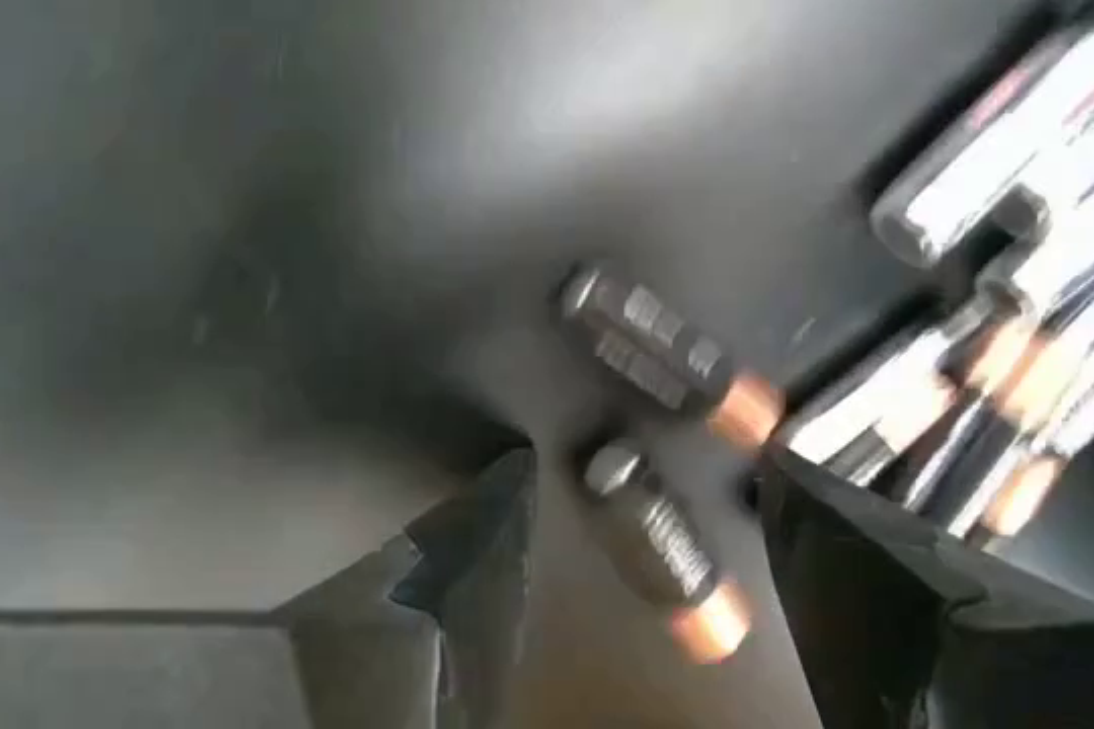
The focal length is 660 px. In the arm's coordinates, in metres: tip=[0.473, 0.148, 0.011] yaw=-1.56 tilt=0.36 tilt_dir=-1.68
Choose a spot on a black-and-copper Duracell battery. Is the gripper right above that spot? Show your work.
Black-and-copper Duracell battery: at (667, 568)
Spot straight below the gripper: (639, 471)
Gap right in the image ≈ 0.005 m
Gap up in the image ≈ -0.019 m
Image right, in the arm's axes = (cos(yaw), sin(yaw)) = (cos(-1.56), sin(-1.56)) = (0.011, -1.000)
Image up, in the arm's axes = (-sin(yaw), cos(yaw)) = (1.000, 0.011)
Move = gap right × image right + gap up × image up = 0.005 × (0.011, -1.000) + (-0.019) × (1.000, 0.011) = (-0.019, -0.005) m
Goal = tip + move = (0.473, 0.148) + (-0.019, -0.005) = (0.454, 0.143) m
Distance to move = √((-0.019)² + (-0.005)²) = 0.01965 m
Lined up (within 0.02 m)? 0.01965 < 0.02, so yes
